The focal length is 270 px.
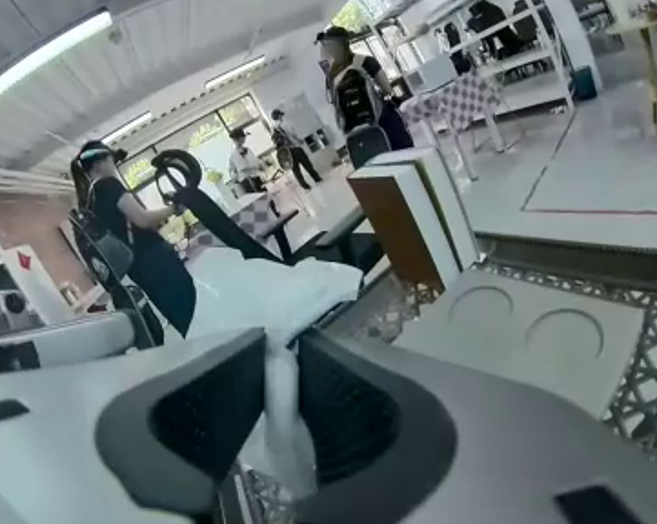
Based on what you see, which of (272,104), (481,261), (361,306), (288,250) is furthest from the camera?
(272,104)

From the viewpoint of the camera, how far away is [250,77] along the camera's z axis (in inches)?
146.52

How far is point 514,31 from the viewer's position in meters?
2.24

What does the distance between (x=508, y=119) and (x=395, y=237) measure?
10.550 ft

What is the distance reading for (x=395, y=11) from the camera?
8.356 feet

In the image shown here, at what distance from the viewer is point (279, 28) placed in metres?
3.23

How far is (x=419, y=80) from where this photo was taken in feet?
6.69

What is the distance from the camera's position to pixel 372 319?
507 millimetres

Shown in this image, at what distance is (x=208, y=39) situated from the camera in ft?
8.56

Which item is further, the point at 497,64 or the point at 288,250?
the point at 497,64

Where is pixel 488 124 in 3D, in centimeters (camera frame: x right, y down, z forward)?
(144.1, -111.5, 206.2)

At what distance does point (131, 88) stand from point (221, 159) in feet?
5.72

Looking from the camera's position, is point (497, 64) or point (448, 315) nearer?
point (448, 315)

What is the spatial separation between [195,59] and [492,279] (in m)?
4.36

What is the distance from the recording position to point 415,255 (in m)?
0.45

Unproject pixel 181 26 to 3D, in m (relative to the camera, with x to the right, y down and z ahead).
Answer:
(-1.616, -2.575, 2.050)

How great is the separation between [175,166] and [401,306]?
0.77 m

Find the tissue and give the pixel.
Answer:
(279, 304)
